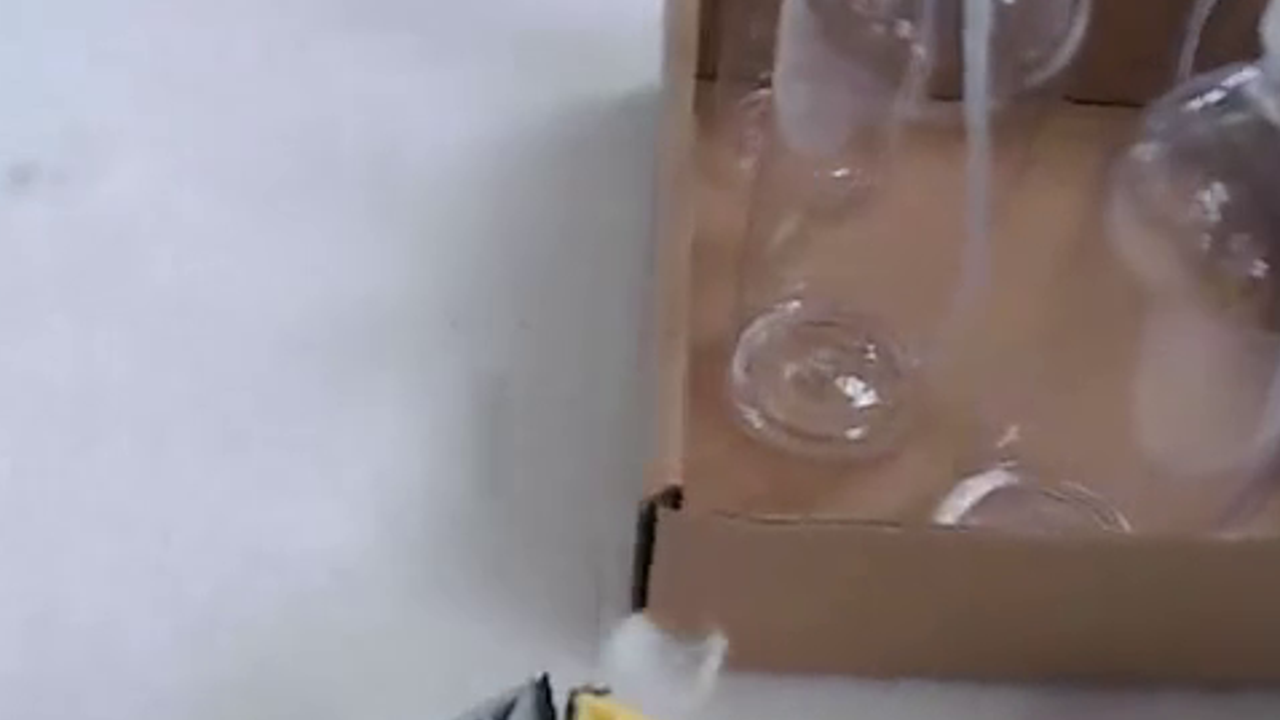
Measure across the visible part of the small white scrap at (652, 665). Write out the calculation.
True span ≈ 2.5 cm
Edge pixels: (600, 653), (717, 682)
Span in the image = √((717 − 600)² + (682 − 653)²) = 121 px
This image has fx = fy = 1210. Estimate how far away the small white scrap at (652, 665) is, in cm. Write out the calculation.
Distance = focal length × true span ÷ span in the image = 1210 × 2.5 ÷ 121 = 25.0 cm
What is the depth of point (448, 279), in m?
0.306
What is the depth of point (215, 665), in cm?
24.9
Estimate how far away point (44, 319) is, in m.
0.294
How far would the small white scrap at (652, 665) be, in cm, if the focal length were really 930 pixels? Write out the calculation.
Distance = focal length × true span ÷ span in the image = 930 × 2.5 ÷ 121 = 19.2 cm
